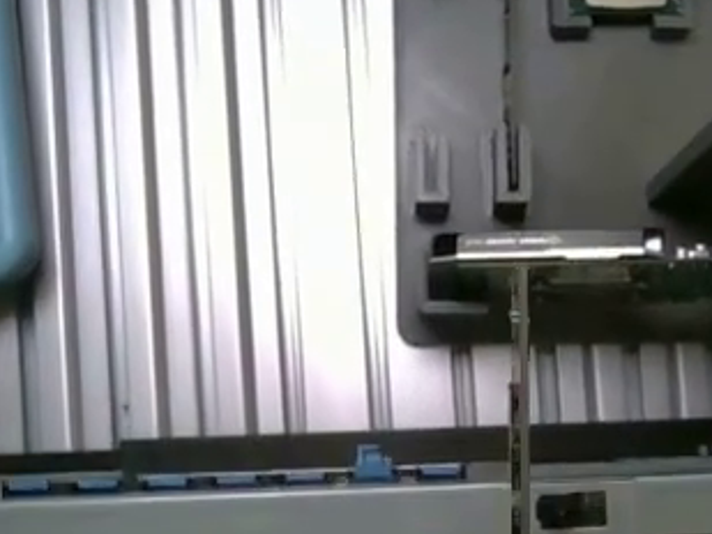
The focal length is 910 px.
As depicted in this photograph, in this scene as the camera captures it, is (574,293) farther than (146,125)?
No

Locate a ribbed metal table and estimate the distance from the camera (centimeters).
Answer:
(203, 199), 44.2 centimeters

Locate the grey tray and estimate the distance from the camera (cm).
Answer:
(620, 79), 42.8 cm

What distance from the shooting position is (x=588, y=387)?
0.413m

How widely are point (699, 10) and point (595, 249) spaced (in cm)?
16.3

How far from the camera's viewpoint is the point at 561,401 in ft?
1.352

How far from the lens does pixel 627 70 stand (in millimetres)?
429

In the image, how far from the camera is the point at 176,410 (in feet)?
1.388

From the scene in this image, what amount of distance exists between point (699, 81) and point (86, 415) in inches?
12.78

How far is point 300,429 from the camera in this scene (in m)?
0.418

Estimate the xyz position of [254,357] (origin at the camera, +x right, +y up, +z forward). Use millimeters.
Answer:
(-46, -43, 426)

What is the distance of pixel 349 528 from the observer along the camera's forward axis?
0.243m

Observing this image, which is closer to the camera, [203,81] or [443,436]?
[443,436]

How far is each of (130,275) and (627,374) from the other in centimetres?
23.7

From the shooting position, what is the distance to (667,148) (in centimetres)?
42.1

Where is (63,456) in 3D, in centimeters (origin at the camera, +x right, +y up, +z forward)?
(-13.2, -8.7, 42.0)

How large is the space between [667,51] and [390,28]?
131 mm

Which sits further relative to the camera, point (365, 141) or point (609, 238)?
point (365, 141)

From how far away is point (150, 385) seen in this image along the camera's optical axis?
0.426m

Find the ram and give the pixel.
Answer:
[517, 498]
